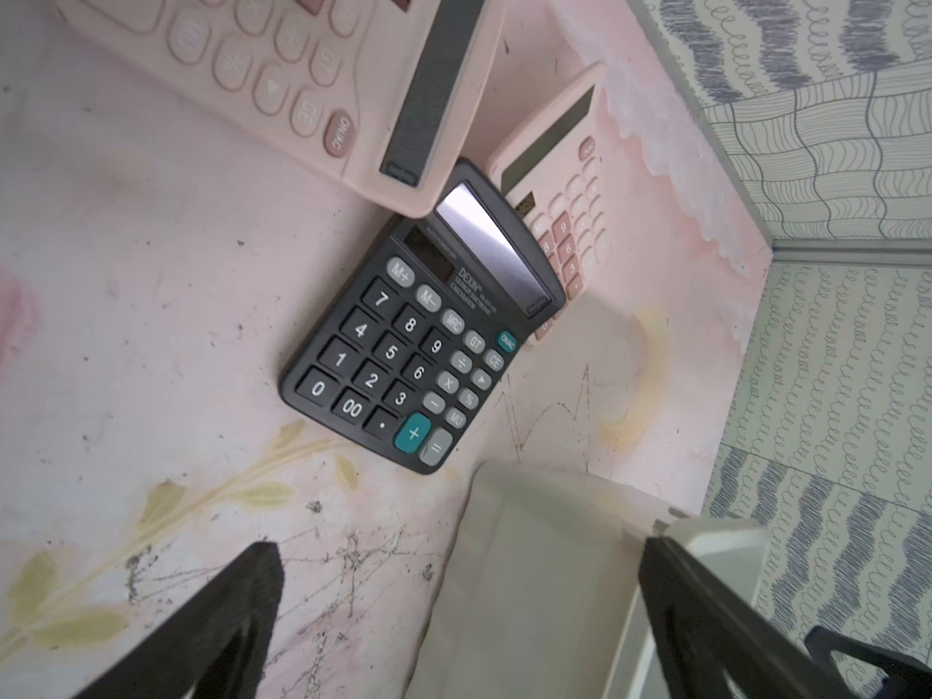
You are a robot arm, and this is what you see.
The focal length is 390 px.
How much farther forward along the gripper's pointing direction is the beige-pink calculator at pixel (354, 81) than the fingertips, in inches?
5.4 in.
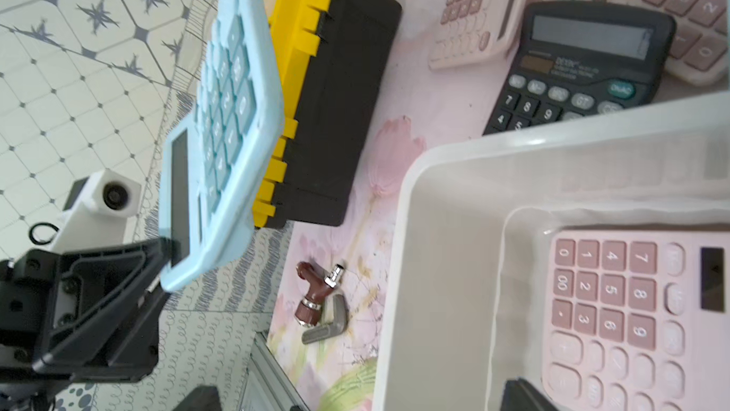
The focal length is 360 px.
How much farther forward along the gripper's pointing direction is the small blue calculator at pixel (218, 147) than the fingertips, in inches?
4.2 in.
